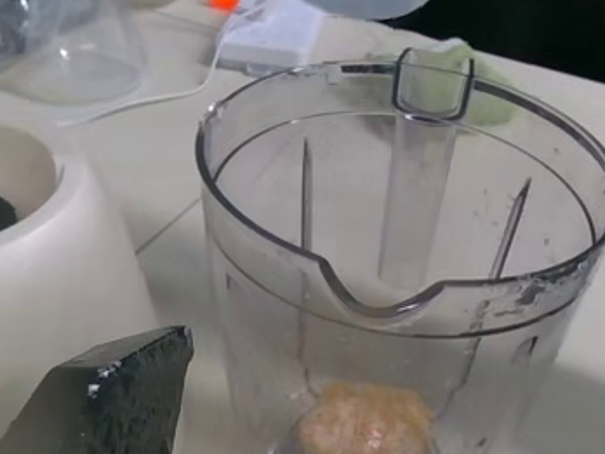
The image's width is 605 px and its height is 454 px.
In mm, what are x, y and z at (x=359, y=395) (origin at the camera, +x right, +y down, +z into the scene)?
(16, 48, 192)

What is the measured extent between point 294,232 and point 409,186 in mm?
49

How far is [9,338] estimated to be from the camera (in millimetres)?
226

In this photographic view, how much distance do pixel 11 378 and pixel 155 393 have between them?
0.556 ft

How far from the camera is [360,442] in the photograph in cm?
21.2

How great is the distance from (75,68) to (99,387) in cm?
57.0

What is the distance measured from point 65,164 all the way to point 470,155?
0.146 metres

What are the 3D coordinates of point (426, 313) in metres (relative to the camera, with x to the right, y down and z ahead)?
(0.030, 0.021, 0.162)

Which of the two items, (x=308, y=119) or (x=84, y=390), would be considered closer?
(x=84, y=390)

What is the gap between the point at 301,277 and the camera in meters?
0.166

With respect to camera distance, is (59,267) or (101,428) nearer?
(101,428)

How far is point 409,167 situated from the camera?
0.886 ft

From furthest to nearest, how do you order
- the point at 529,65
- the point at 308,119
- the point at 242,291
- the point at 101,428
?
the point at 529,65
the point at 308,119
the point at 242,291
the point at 101,428

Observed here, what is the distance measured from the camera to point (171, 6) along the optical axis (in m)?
0.776

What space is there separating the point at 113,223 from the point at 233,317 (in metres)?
0.075

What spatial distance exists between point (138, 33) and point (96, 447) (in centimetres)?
62.9

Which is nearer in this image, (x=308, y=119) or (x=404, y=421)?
(x=404, y=421)

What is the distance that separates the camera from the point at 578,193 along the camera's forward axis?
0.701 feet

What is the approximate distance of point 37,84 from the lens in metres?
0.589

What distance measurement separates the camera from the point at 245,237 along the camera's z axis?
0.572 feet

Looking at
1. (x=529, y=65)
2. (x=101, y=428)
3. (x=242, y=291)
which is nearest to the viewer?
(x=101, y=428)

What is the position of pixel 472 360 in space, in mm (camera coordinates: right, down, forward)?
(46, 36, 181)

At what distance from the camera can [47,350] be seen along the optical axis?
235mm
